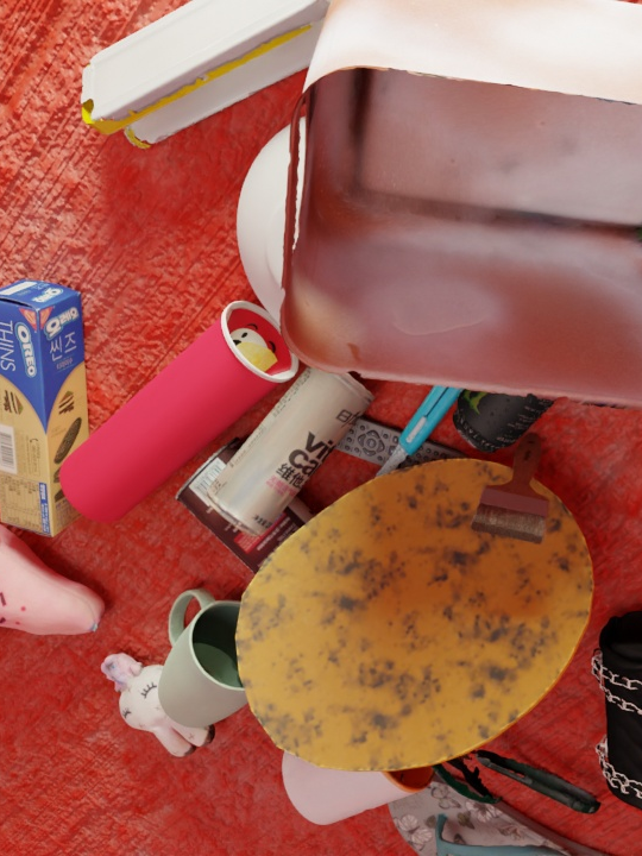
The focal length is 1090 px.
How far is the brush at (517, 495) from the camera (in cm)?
72.7
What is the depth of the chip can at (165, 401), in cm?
84.9
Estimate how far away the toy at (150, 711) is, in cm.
99.6
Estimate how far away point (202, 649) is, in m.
0.889
